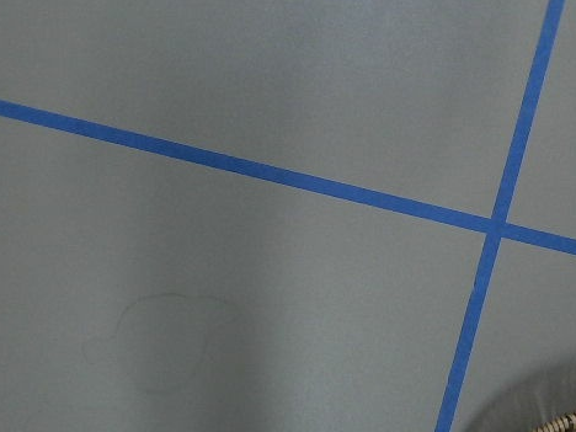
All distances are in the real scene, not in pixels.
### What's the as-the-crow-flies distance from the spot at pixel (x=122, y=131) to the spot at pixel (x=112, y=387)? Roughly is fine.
17 cm

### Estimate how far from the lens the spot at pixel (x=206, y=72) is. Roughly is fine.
38 cm

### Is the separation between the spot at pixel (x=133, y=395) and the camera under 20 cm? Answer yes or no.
No

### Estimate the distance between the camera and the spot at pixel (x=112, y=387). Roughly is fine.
38 cm

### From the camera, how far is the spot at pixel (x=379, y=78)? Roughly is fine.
37 cm

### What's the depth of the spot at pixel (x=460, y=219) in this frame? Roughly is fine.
37 cm

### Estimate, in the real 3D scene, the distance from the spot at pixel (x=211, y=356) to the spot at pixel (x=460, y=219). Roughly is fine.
19 cm

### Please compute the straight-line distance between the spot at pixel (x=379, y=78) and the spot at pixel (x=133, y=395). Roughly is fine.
27 cm

